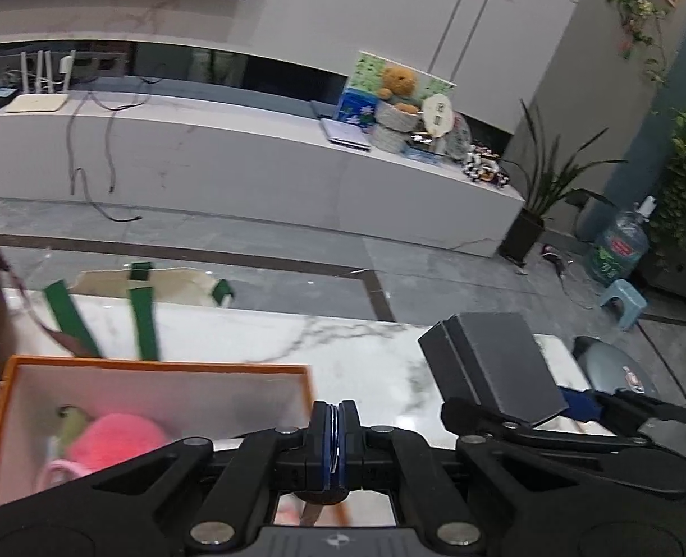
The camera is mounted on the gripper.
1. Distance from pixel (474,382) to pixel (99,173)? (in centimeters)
Approx. 129.0 cm.
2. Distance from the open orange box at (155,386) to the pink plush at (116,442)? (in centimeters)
Approx. 5.2 cm.
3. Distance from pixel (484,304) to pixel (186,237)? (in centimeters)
Approx. 104.7 cm.
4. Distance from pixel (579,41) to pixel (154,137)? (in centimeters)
Approx. 170.7 cm.
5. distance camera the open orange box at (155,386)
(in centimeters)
Approx. 26.6 cm.
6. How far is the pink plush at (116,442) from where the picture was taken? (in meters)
Approx. 0.247 m.
